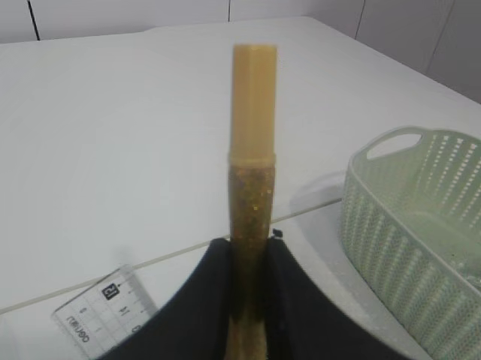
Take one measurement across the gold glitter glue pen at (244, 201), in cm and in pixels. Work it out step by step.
Actual size: about 1.3 cm
Edge pixels: (228, 201), (272, 202)
Apparent size = sqrt((272 - 228)^2 + (202 - 201)^2) = 44 px
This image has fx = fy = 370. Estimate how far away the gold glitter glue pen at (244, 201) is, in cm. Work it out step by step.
Depth = focal length * actual size / apparent size = 370 * 1.3 / 44 = 10.9 cm
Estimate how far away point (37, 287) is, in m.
0.292
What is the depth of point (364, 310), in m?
0.298
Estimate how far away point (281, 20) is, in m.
0.892
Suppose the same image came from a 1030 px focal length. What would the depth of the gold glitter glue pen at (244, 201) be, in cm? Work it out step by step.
Depth = focal length * actual size / apparent size = 1030 * 1.3 / 44 = 30.4 cm
